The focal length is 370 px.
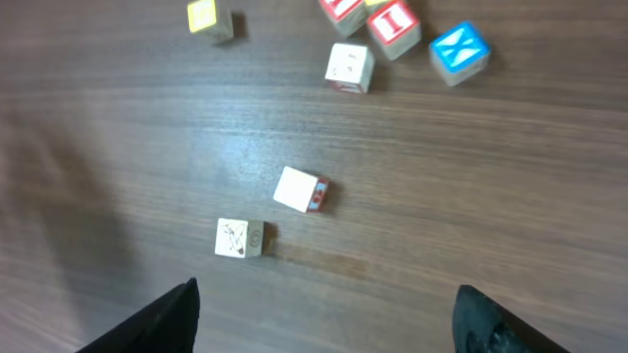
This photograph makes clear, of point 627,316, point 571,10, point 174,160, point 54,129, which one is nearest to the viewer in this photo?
point 627,316

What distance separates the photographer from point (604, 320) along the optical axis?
0.24 m

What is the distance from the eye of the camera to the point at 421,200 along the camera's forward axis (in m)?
0.29

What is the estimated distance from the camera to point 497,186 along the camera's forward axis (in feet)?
0.89

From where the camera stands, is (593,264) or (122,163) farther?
(122,163)

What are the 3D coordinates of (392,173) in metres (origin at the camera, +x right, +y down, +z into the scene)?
(0.064, -0.002, 0.298)

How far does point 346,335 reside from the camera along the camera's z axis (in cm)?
29.8

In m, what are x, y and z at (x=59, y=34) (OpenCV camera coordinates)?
(-0.309, -0.173, 0.448)

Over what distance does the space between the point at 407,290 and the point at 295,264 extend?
95 mm

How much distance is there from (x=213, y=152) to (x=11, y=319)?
0.31 metres

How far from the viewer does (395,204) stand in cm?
29.5

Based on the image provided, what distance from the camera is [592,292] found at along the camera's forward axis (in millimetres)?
245

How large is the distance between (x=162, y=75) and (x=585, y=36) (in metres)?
0.38

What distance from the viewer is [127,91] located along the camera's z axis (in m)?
0.40

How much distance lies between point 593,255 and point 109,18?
1.709 feet

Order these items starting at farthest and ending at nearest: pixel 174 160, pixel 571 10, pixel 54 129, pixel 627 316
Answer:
pixel 54 129
pixel 174 160
pixel 571 10
pixel 627 316

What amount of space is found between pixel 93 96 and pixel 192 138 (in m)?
0.15

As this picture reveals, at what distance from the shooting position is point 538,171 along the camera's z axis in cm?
26.3

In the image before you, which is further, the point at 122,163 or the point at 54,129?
the point at 54,129

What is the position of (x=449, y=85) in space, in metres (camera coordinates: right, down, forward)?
(0.109, -0.073, 0.289)

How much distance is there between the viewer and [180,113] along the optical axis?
0.38 m

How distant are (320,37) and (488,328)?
0.30m

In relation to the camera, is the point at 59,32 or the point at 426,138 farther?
the point at 59,32
